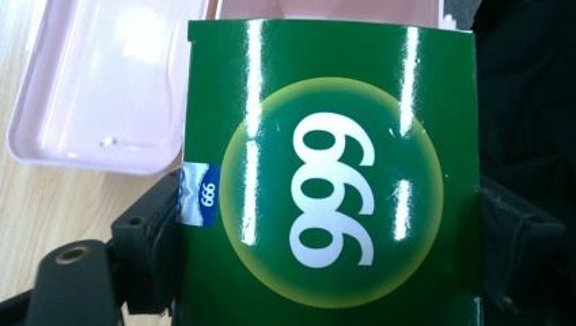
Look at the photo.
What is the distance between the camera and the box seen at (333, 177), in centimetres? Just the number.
7.3
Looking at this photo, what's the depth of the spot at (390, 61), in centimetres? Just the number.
7.4
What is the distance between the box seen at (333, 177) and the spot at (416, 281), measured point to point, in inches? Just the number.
1.3
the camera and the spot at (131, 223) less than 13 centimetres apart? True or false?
true
